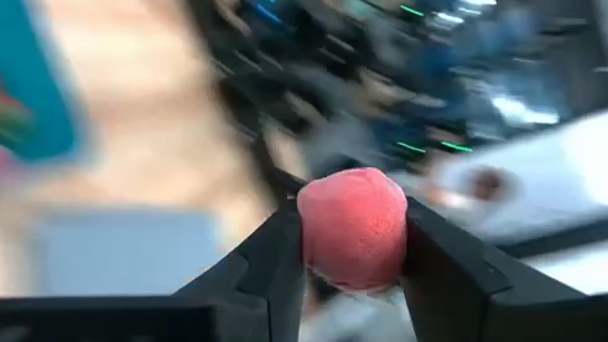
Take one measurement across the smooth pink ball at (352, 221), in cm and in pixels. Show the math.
True size ≈ 2.9 cm
Opposite edges: (352, 170), (352, 290)
Size in pixels = 290 - 170 = 120 px
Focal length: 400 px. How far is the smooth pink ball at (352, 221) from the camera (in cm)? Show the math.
Distance from the camera = focal length · true size / size in pixels = 400 · 2.9 / 120 = 9.7 cm
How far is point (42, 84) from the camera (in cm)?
28.9
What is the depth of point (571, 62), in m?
3.81
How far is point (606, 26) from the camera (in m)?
3.68
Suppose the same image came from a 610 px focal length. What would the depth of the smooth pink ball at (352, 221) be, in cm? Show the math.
Distance from the camera = focal length · true size / size in pixels = 610 · 2.9 / 120 = 14.7 cm
